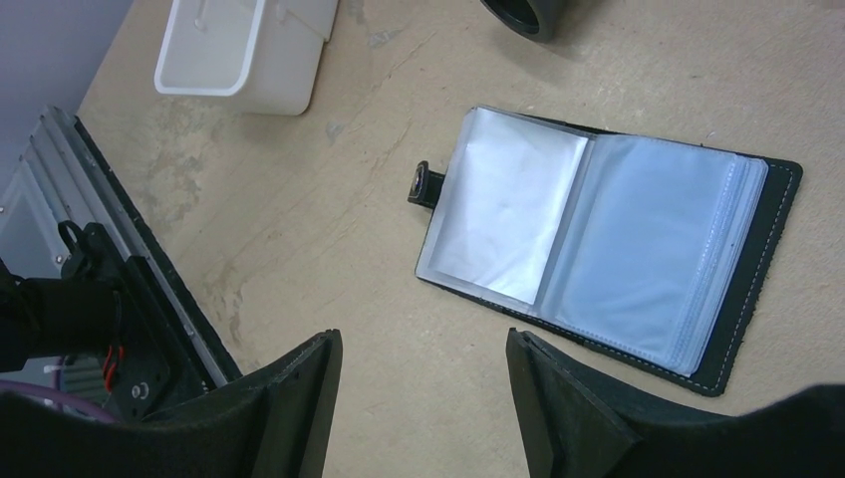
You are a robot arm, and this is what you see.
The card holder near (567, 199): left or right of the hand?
right

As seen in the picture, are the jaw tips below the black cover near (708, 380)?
no

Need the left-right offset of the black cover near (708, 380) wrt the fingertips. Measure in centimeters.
right: 12.0 cm

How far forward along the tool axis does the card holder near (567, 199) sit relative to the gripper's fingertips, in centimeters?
about 8.1 cm

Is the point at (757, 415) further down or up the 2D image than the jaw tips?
down

